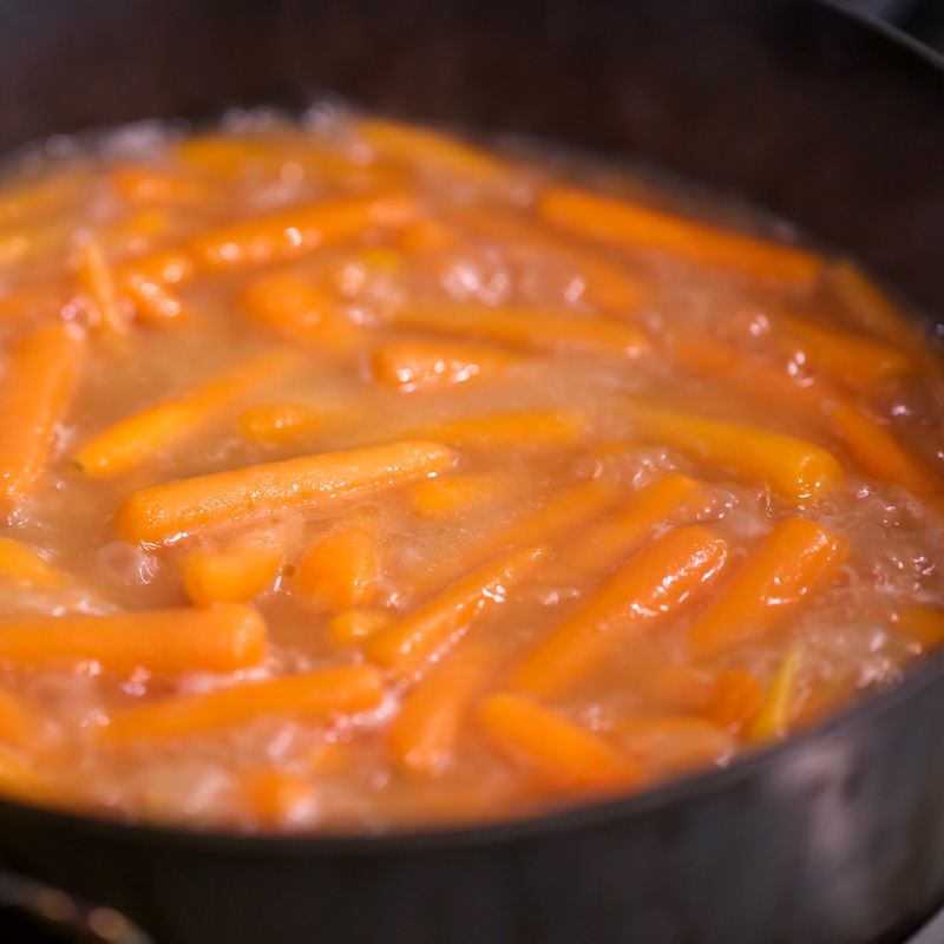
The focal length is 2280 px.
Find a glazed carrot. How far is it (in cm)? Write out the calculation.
Pixel: (274, 489)
Endpoints: (113, 523), (450, 452)
Apparent size = √((450 - 113)² + (523 - 452)²) = 344 px
Physical size ≈ 6.4 cm
Depth = focal length · physical size / apparent size = 2280 · 6.4 / 344 = 42.4 cm
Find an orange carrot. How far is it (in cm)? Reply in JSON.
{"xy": [111, 640], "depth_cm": 39.0}
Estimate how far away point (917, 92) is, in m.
0.477
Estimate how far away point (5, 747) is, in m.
0.376
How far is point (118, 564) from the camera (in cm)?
41.8
